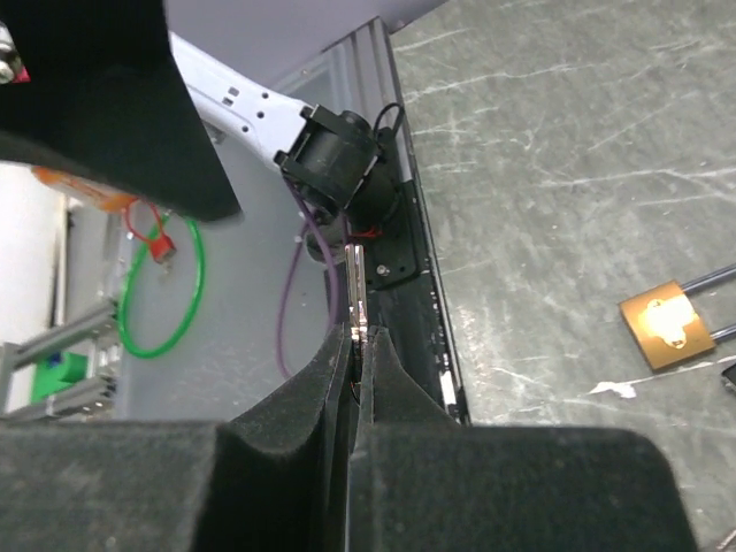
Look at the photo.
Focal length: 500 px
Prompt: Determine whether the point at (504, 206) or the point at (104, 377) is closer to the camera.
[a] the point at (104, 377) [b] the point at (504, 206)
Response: b

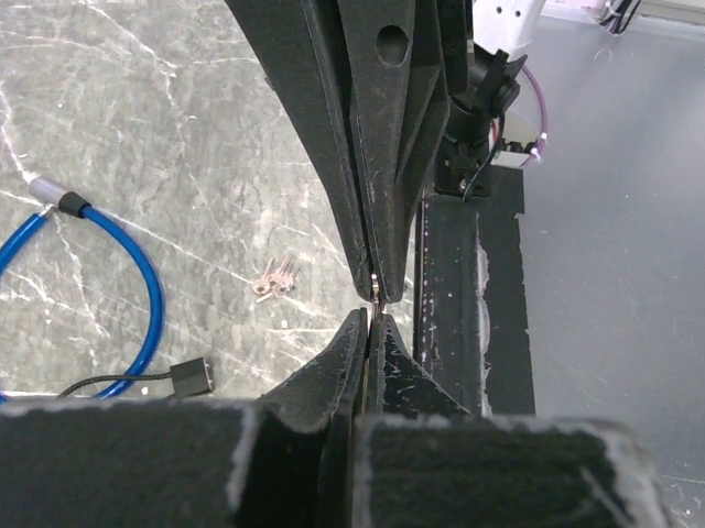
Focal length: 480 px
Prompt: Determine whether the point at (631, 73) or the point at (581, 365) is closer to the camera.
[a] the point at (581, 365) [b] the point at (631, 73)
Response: a

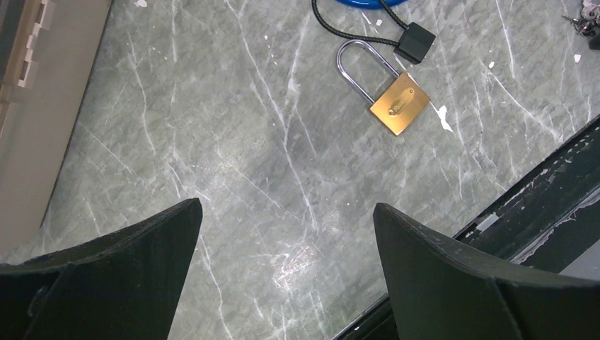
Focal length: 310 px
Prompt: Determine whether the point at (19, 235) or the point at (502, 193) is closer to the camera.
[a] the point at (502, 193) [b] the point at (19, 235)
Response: b

